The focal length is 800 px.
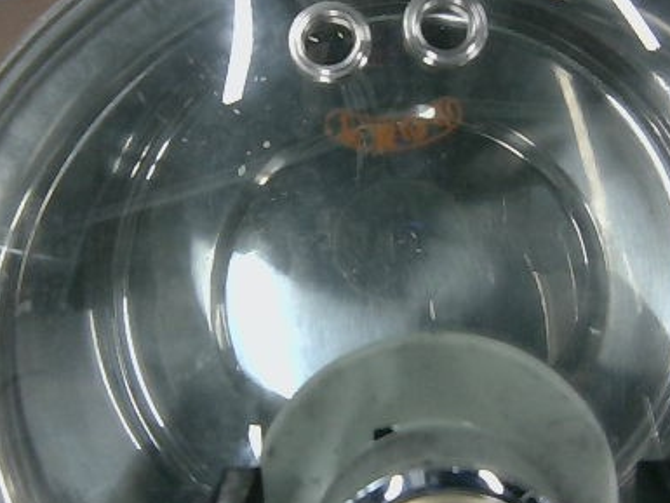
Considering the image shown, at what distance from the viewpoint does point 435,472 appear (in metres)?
0.130

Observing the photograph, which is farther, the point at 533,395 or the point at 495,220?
the point at 495,220

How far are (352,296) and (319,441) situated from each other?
0.094 m

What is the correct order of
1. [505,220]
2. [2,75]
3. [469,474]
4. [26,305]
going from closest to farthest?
1. [469,474]
2. [2,75]
3. [26,305]
4. [505,220]

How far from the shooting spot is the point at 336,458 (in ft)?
0.483

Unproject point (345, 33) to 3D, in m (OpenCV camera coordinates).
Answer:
(0.002, -0.052, 0.188)

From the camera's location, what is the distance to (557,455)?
0.483ft

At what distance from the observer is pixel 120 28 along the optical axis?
0.550 ft

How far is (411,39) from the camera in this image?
0.190m

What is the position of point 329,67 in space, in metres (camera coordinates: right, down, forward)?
(-0.001, -0.045, 0.196)

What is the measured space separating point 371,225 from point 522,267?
0.048 metres

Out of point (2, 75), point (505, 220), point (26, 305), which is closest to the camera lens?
point (2, 75)

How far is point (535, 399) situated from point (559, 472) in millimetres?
14

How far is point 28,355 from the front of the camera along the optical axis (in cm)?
20.0

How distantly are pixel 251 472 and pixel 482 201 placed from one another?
11.5cm

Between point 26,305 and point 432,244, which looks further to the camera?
point 432,244

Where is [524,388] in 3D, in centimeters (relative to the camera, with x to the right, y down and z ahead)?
(3.5, 2.5, 14.8)

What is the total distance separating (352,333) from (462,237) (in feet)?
0.144

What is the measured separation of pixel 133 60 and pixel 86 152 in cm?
2.5

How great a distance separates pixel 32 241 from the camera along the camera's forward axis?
19.0 centimetres

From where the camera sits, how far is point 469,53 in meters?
0.196

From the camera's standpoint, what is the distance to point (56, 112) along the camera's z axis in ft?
0.570
